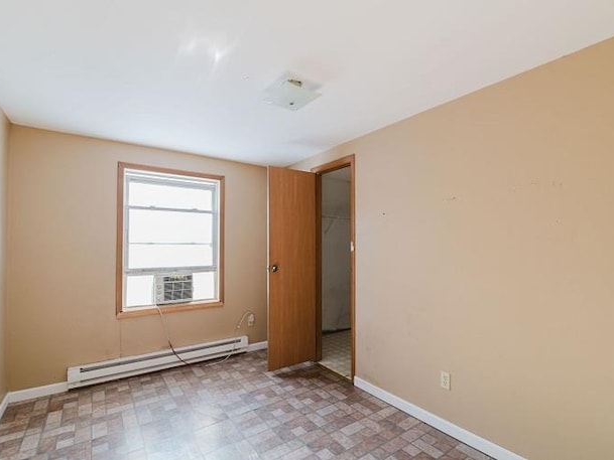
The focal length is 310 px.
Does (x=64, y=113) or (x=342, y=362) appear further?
(x=342, y=362)

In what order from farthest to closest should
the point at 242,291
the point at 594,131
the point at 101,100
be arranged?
the point at 242,291 → the point at 101,100 → the point at 594,131

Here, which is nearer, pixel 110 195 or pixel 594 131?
pixel 594 131

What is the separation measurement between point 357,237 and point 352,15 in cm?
186

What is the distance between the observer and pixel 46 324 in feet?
8.85

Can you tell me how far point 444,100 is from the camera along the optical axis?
217cm

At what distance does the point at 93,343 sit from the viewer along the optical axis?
9.46 ft

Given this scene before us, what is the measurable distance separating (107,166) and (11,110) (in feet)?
2.60

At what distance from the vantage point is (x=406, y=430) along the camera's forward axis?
215cm

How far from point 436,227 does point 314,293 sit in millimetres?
1655

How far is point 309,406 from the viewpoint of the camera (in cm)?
247

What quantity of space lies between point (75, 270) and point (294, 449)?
2449mm

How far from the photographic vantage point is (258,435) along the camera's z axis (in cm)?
209

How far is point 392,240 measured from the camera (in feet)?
8.44

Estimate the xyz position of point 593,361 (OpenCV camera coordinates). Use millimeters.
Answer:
(1414, 653, 1539)

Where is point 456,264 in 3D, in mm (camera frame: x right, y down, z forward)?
(1020, 235, 2126)

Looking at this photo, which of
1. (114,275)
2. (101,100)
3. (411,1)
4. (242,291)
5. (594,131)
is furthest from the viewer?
(242,291)

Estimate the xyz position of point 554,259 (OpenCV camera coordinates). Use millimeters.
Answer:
(1328, 158, 1676)

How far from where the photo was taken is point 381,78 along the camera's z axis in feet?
6.20

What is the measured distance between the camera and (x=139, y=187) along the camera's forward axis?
326 cm

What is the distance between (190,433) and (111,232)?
77.9 inches

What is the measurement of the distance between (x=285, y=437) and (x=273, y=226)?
1.83 metres

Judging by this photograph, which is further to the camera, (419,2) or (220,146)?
(220,146)
